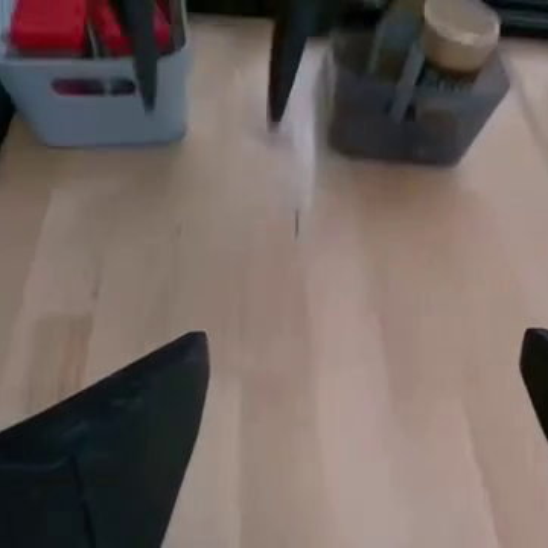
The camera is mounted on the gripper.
Is the tan lid near (461, 23) on the gripper's right or left side?
Answer: Right, no doubt.
Forward distance along the tool axis, fingertips to the tan lid near (461, 23)?
Answer: About 310 millimetres along the axis.
Report the tan lid near (461, 23)'s offset above or below the gripper's aim line in the end effector's frame.
Answer: Target offset 103 millimetres up.
